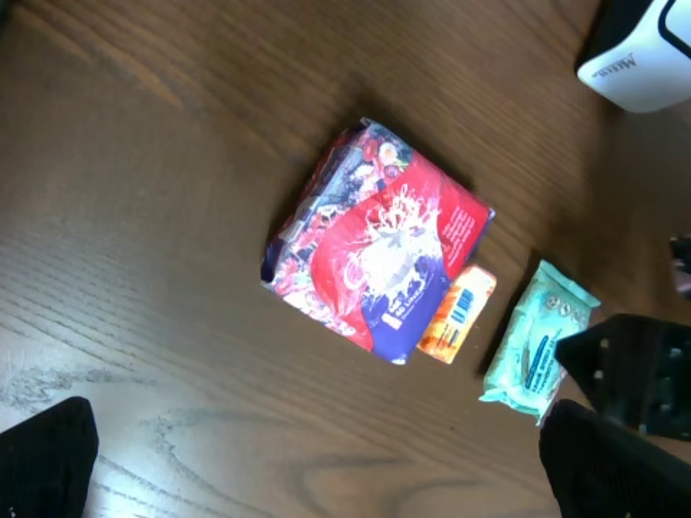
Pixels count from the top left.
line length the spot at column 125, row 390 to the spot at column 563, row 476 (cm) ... 29.8
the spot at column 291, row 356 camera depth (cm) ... 35.4
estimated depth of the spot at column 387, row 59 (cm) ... 35.7
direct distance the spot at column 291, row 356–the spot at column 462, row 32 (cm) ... 28.9
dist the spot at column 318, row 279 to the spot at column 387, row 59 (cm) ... 18.3
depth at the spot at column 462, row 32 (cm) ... 37.8
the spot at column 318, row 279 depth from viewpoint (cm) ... 29.4
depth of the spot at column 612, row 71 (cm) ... 40.2
